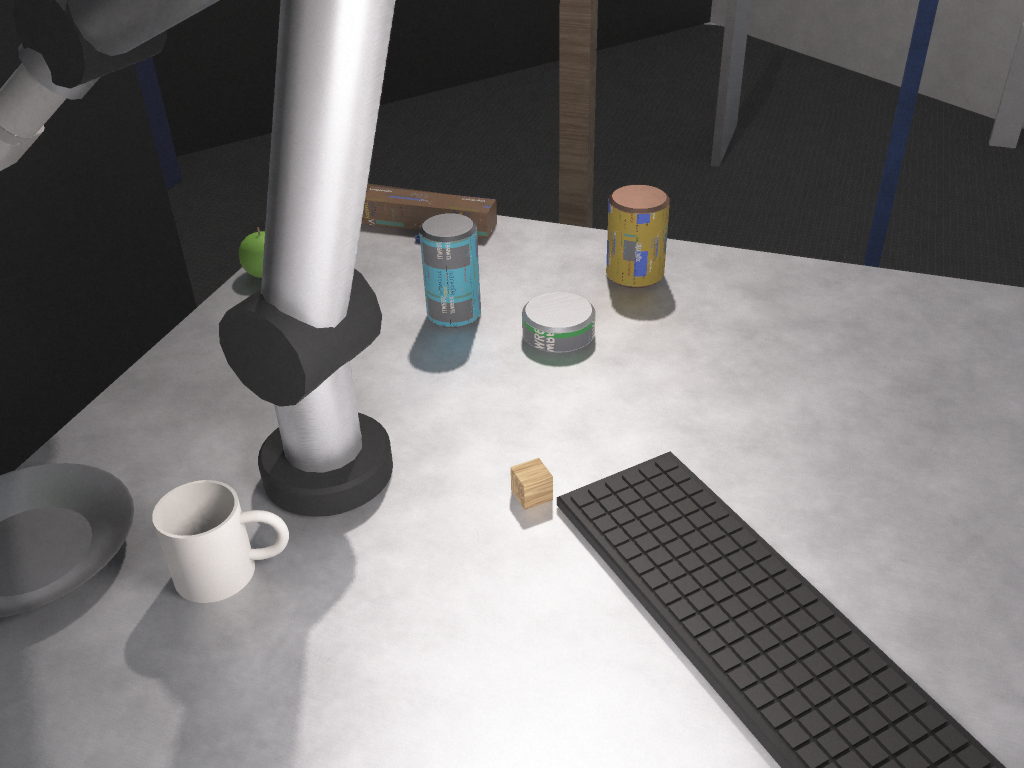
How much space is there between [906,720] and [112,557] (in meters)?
0.66

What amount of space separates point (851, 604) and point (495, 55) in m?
4.14

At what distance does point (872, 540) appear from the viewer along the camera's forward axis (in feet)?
2.88

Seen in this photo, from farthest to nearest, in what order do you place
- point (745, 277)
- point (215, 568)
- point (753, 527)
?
point (745, 277)
point (753, 527)
point (215, 568)

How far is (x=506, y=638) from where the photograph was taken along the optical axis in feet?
2.63

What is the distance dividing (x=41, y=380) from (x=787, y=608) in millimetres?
1110

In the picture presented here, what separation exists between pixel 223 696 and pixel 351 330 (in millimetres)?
314

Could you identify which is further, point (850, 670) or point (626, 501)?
point (626, 501)

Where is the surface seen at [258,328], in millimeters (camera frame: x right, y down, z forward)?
(-209, -46, 809)

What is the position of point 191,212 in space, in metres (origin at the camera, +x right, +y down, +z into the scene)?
(-1.161, -0.621, 3.556)

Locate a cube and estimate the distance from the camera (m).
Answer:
(531, 483), 0.905 m

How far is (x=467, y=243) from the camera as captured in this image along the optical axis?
1110 millimetres

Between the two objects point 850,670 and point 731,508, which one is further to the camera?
point 731,508

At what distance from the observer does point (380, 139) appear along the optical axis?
13.294 ft

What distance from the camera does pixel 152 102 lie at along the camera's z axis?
3540mm

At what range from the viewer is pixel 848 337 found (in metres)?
1.14

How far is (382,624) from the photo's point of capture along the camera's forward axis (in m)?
0.81

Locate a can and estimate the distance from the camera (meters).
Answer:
(637,235), 1.187 meters

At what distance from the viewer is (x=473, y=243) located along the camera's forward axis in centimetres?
112.0
